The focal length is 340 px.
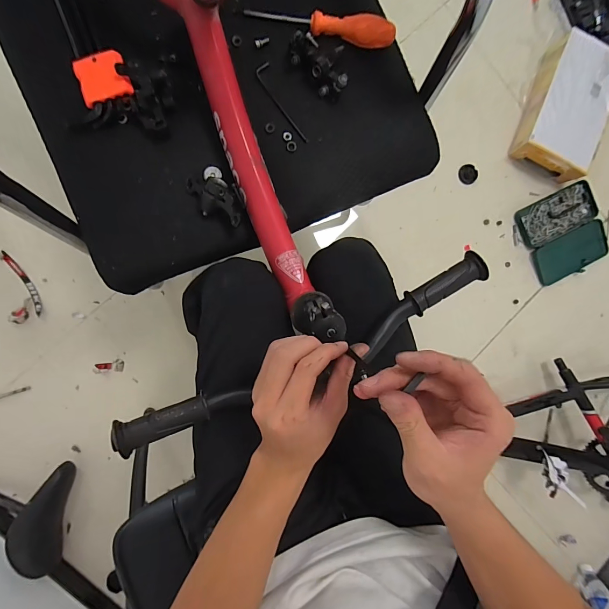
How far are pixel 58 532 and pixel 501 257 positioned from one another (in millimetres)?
1334

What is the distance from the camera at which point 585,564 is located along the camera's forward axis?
102.1 centimetres

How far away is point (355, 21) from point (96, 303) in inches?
30.83

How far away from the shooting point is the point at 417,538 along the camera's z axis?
348mm

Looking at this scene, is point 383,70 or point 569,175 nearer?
point 383,70

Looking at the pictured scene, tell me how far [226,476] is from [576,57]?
4.046ft

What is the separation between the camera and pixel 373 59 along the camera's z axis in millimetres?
440

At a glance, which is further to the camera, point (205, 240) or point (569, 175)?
point (569, 175)

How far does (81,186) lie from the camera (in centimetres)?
40.1

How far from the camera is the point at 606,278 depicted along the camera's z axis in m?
1.038

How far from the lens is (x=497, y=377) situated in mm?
979

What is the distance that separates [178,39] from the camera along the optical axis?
0.408 meters

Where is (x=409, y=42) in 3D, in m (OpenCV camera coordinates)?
(0.291, -0.728, 0.945)

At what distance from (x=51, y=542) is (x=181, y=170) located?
0.877 m

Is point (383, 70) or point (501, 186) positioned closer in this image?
point (383, 70)

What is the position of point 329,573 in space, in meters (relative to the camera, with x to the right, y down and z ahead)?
(0.024, 0.262, 0.326)

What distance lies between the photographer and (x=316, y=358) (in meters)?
0.262

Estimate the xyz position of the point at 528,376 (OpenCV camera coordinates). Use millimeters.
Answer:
(672, 218, 1015)

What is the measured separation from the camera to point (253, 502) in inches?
11.48

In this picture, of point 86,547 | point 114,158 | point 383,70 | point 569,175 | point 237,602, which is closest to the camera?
point 237,602

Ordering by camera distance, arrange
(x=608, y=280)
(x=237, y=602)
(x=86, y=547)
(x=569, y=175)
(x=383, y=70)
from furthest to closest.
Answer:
(x=608, y=280), (x=569, y=175), (x=86, y=547), (x=383, y=70), (x=237, y=602)

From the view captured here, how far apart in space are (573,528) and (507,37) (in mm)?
1462

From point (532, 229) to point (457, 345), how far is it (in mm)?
410
